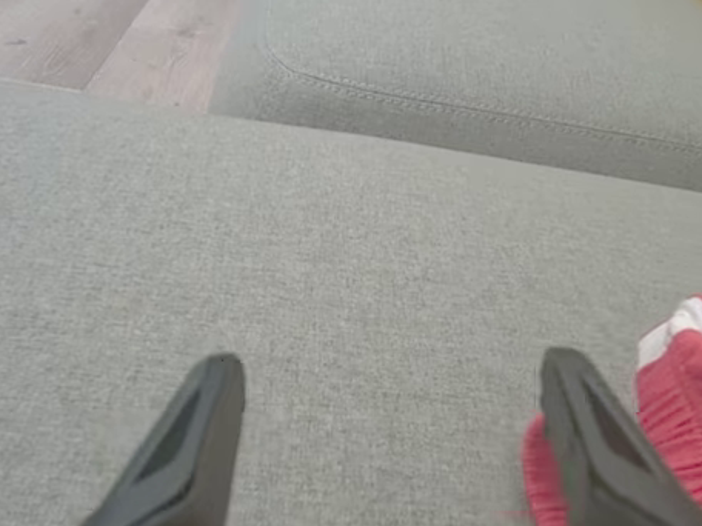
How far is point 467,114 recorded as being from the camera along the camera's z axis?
1.820 feet

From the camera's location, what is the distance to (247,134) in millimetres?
378

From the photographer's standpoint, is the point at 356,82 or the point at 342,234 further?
the point at 356,82

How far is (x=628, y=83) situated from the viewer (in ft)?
1.963

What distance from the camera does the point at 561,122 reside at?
56.4 centimetres

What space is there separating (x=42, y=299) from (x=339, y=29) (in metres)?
0.409

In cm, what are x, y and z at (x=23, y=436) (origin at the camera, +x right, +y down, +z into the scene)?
(-8.4, 4.5, 19.4)

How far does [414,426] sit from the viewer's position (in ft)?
0.702

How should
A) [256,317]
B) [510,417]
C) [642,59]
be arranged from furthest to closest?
[642,59]
[256,317]
[510,417]

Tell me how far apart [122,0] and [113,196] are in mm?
1426

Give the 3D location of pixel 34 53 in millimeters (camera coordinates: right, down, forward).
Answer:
(-529, -351, 1301)

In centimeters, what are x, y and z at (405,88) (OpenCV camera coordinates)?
(4.0, -12.7, 55.5)

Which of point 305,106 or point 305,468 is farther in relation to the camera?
point 305,106

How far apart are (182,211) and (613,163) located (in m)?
0.389

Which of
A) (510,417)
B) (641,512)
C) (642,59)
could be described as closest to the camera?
(641,512)

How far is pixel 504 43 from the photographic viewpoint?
23.87 inches

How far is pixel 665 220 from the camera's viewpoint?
1.181 ft

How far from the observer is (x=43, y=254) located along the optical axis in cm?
25.9

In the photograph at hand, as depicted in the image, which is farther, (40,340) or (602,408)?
(40,340)

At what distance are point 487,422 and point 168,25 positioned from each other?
1.443 m

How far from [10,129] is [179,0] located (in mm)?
1410

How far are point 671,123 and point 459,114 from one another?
0.567 ft

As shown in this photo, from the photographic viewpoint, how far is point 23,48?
130.5 cm
